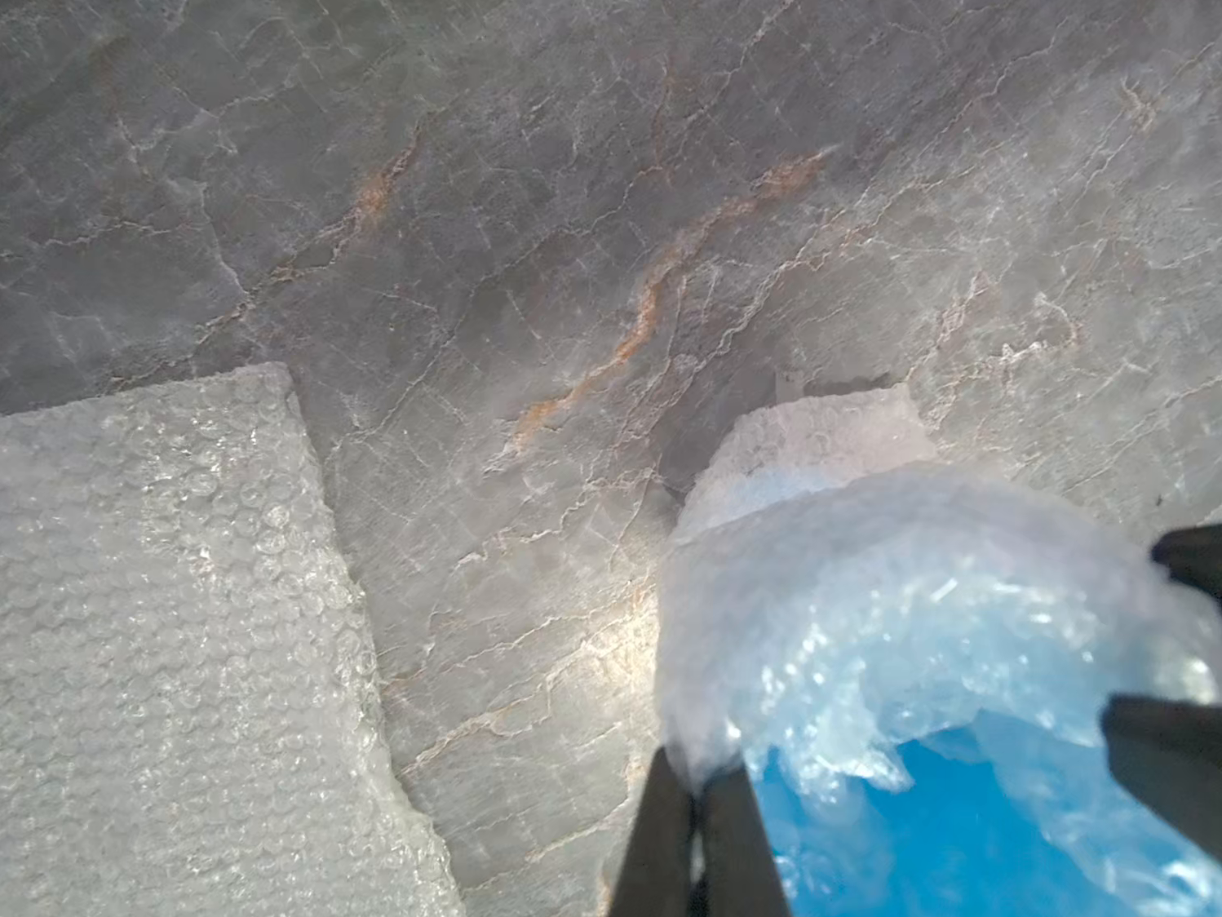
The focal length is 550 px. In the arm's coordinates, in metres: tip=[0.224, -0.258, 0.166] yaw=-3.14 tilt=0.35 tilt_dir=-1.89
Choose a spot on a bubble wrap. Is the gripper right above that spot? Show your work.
Bubble wrap: pixel (150, 800)
Going straight down, the gripper lands at: (641, 538)
Error right in the image: about -0.220 m
Error up in the image: about -0.108 m
Image right, in the arm's axes = (cos(yaw), sin(yaw)) = (cos(-3.14), sin(-3.14)) = (-1.000, -0.002)
Image up, in the arm's axes = (-sin(yaw), cos(yaw)) = (0.002, -1.000)
Move = error right * image right + error up * image up = -0.220 * (-1.000, -0.002) + (-0.108) * (0.002, -1.000) = (0.220, 0.108) m
Goal = tip + move = (0.224, -0.258) + (0.220, 0.108) = (0.444, -0.150) m
Length of the move = sqrt(0.220^2 + 0.108^2) = 0.245 m
Lined up (within 0.02 m)? 0.245 >= 0.02, so no
